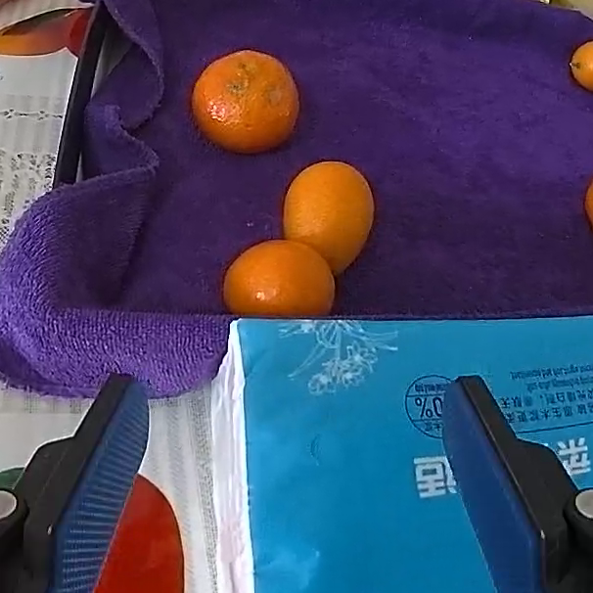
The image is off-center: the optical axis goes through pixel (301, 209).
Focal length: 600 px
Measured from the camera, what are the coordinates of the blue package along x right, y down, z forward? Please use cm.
[1.2, 6.8, 11.3]
